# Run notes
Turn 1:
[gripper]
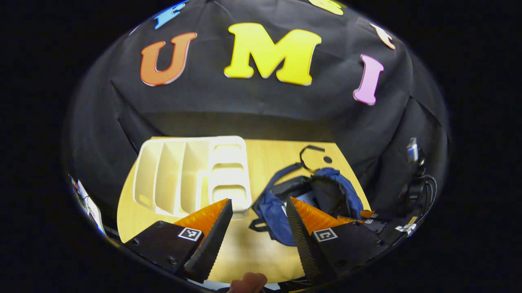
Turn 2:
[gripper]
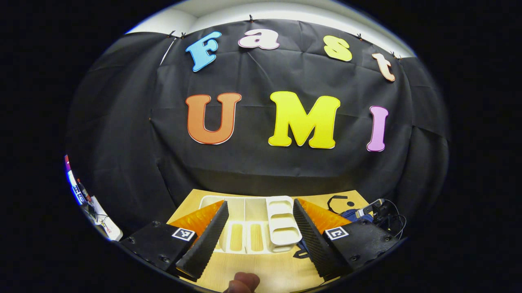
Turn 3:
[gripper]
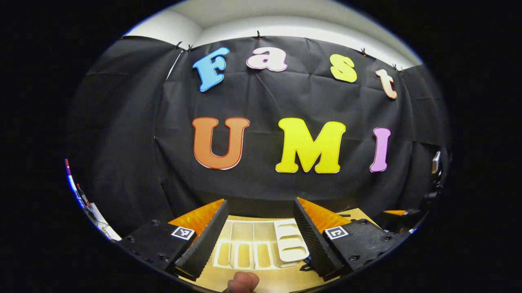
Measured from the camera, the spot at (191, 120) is 57.1 centimetres away.
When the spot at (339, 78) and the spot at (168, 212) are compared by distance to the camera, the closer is the spot at (339, 78).
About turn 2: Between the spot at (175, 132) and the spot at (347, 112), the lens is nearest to the spot at (347, 112).
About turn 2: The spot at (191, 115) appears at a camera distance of 55.3 centimetres.
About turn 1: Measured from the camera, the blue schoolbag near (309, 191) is 41.7 centimetres away.
